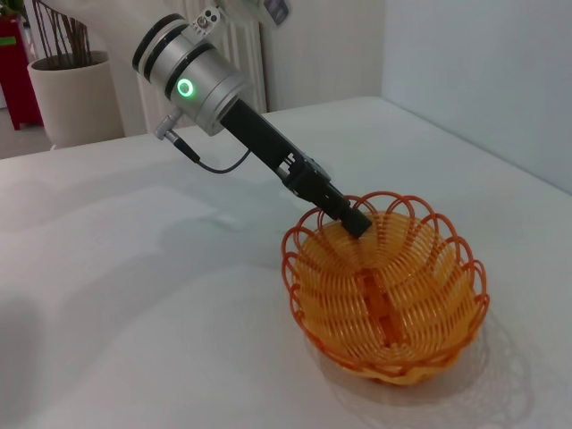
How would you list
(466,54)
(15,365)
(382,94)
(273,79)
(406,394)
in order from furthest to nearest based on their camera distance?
(273,79), (382,94), (466,54), (15,365), (406,394)

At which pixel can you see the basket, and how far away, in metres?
(389, 305), 0.386 metres

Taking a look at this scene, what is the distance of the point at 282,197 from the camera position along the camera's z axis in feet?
1.843

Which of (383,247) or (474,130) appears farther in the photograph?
(474,130)

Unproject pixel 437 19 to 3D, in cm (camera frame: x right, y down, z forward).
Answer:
(18.0, -24.3, 67.5)

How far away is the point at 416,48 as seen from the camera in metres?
0.729

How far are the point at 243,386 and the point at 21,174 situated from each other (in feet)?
1.509

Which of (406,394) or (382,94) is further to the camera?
(382,94)

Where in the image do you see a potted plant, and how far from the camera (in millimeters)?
(67, 99), 1875 millimeters

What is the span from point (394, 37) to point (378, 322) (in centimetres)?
52.6

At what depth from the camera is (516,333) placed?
36.7 cm

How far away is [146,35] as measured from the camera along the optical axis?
1.245 feet

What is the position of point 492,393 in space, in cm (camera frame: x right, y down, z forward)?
(11.8, 10.5, 32.3)

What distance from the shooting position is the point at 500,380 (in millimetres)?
332

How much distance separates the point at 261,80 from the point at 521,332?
5.131 ft

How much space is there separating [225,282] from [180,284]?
0.037 metres

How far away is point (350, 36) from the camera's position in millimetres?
1196

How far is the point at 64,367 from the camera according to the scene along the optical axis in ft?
1.193

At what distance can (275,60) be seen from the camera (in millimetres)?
1693
